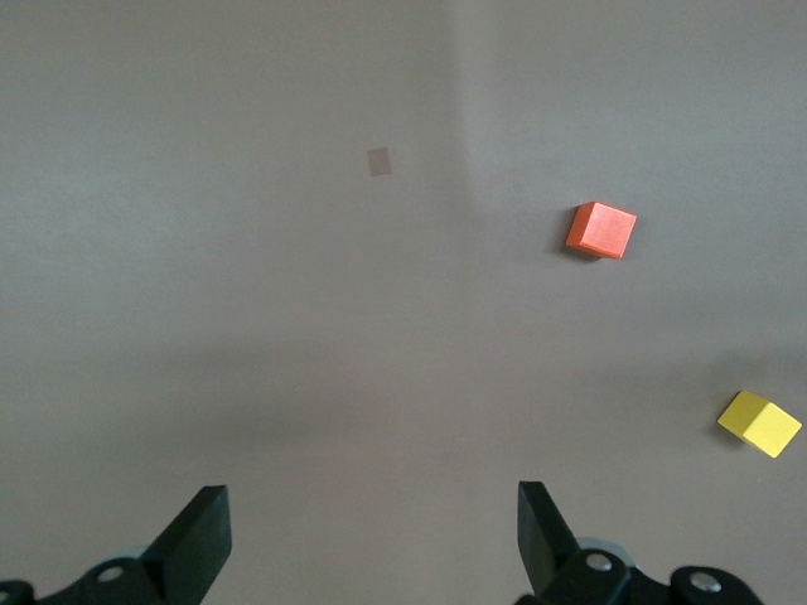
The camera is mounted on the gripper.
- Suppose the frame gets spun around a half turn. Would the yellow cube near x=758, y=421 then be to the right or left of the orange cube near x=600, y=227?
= left
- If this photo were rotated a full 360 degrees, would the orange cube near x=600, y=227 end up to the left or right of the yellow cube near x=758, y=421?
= left
